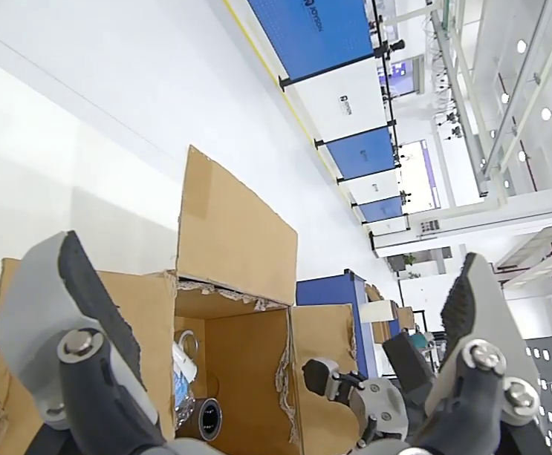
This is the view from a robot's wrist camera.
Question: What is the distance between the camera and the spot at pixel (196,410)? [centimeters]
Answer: ~43.6 centimeters

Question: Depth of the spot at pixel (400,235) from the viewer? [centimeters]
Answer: ~715.7 centimeters

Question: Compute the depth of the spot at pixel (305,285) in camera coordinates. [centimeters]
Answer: ~139.4 centimeters

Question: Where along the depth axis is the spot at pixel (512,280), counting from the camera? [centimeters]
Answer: ~742.3 centimeters

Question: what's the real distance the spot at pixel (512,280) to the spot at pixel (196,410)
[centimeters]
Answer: ~879.1 centimeters

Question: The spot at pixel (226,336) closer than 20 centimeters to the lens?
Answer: no

